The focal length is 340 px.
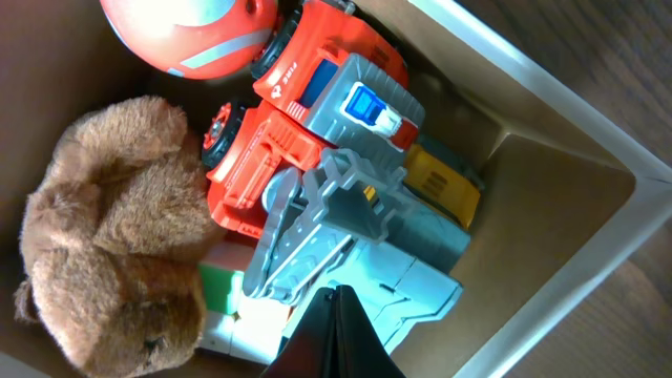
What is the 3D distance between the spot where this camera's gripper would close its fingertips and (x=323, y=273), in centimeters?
2.3

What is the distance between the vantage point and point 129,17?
0.335 feet

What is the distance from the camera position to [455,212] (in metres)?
0.146

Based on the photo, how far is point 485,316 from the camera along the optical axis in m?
0.120

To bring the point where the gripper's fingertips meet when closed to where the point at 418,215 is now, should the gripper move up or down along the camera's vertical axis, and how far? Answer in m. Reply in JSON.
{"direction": "up", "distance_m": 0.025}

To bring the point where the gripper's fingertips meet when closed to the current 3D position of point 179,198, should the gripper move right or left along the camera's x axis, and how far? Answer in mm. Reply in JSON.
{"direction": "left", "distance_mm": 60}

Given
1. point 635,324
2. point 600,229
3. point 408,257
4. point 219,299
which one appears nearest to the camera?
point 600,229

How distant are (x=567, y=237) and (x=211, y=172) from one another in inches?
5.08

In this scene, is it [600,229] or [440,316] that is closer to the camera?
[600,229]

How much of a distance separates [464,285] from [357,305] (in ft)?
0.254

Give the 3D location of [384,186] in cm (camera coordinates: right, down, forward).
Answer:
(1.6, 0.0, 10.3)

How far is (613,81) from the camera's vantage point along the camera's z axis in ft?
0.570

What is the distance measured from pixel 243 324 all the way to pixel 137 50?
126 millimetres

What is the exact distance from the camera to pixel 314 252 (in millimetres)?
105

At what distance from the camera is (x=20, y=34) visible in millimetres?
102

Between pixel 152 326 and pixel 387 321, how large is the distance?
0.089 meters

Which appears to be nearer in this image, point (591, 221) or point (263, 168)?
point (591, 221)

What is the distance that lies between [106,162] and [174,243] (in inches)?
1.55

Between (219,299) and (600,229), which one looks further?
(219,299)

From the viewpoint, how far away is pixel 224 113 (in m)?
0.143

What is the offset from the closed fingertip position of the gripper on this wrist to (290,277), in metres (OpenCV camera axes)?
(-0.013, -0.006, 0.015)

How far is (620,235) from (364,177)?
0.073 metres

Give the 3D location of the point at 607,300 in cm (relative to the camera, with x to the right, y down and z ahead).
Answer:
(17.1, 7.1, 21.0)

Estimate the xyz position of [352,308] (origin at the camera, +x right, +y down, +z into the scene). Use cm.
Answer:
(0.5, 2.8, 7.9)

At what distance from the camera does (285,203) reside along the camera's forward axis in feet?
0.384

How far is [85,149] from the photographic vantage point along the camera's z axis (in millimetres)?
126

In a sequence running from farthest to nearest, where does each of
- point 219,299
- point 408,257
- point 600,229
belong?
point 219,299 → point 408,257 → point 600,229
